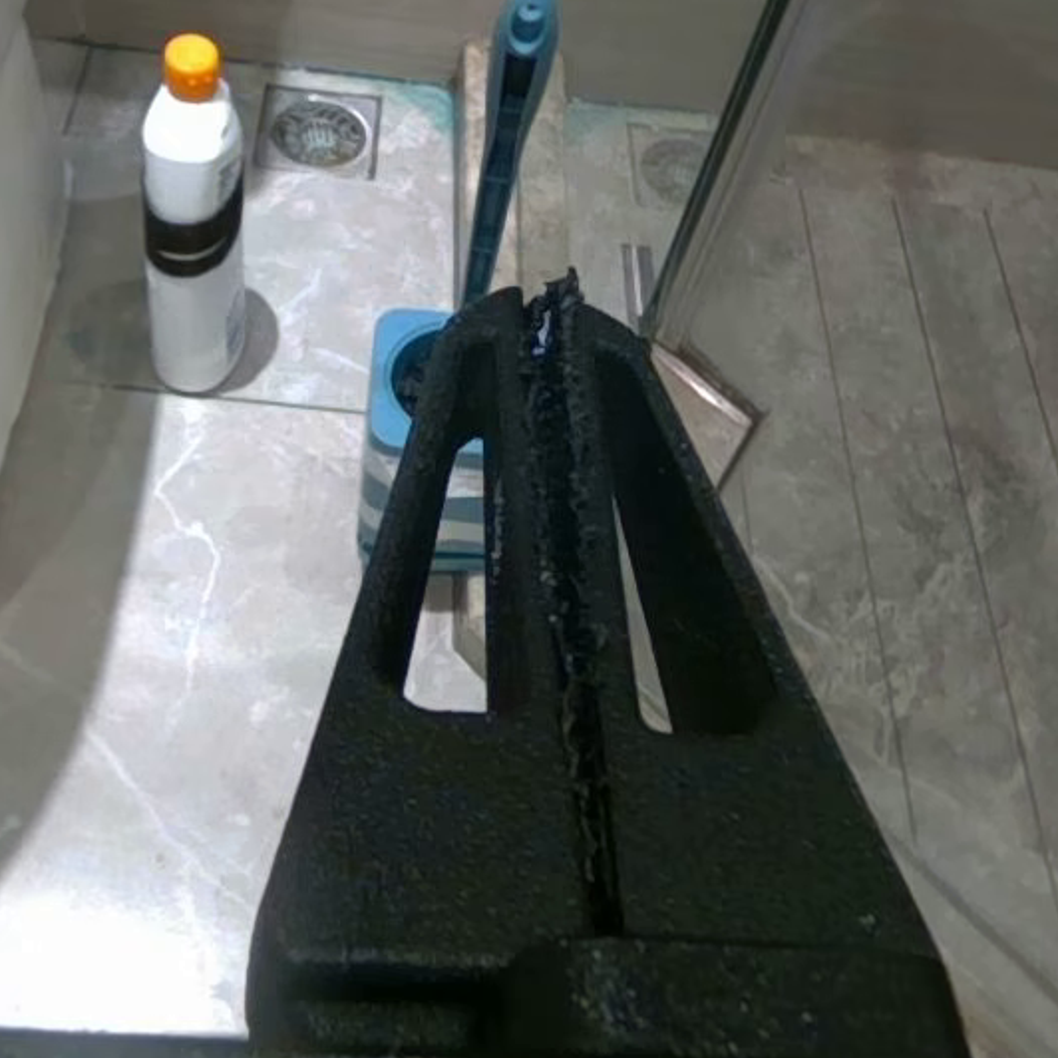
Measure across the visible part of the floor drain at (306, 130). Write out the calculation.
Physical span ≈ 9.1 cm
Endpoints: (263, 125), (372, 138)
Span in pixels = √((372 - 263)² + (138 - 125)²) = 110 px
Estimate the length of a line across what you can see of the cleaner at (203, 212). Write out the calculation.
Physical span ≈ 6.1 cm
Endpoints: (144, 213), (241, 212)
Span in pixels = √((241 - 144)² + (213 - 212)²) = 97 px
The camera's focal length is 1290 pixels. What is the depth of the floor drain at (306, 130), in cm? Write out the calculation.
Depth = focal length · physical span / span in pixels = 1290 · 9.1 / 110 = 106.7 cm
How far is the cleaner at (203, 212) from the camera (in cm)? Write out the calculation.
Depth = focal length · physical span / span in pixels = 1290 · 6.1 / 97 = 81.1 cm
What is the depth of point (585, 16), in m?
1.014
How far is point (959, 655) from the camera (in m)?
0.793
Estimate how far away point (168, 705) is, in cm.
78.1
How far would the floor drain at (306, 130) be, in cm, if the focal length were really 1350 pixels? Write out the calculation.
Depth = focal length · physical span / span in pixels = 1350 · 9.1 / 110 = 111.7 cm
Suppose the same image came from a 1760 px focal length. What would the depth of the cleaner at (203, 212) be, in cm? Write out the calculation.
Depth = focal length · physical span / span in pixels = 1760 · 6.1 / 97 = 110.7 cm
